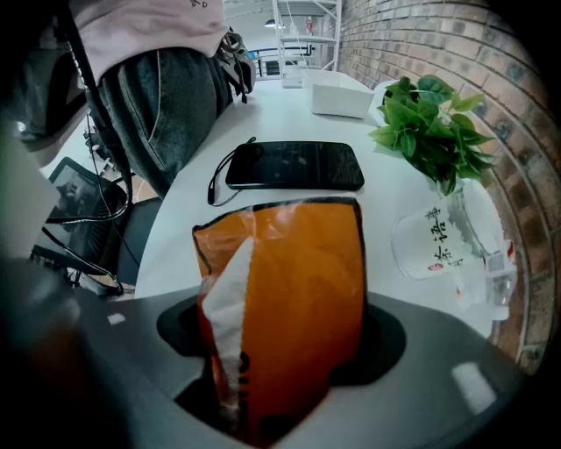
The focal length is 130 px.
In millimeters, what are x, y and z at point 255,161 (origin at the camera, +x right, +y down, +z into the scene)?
(-32, -77, 160)

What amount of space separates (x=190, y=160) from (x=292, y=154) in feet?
0.563

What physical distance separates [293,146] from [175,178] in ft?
0.614

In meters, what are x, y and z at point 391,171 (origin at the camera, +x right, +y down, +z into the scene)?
(0.161, -0.074, 0.153)

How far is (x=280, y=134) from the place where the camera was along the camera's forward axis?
198 mm

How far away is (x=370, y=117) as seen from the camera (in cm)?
22.3

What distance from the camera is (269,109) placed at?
0.248 metres

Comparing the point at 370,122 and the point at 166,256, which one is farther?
the point at 370,122

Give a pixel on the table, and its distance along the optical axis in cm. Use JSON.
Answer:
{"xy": [262, 117], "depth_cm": 23.1}

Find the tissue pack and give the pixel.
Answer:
(298, 280)

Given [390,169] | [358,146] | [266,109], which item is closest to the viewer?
[390,169]

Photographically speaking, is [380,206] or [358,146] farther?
[358,146]

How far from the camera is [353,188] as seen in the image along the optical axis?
0.459ft

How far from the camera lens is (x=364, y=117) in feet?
0.703

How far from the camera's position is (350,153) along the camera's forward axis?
15.8 centimetres

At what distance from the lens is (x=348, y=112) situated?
21.1 centimetres

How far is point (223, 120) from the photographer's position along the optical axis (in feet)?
0.794

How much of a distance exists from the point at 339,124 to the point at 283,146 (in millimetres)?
140

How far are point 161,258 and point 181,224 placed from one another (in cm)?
4.6
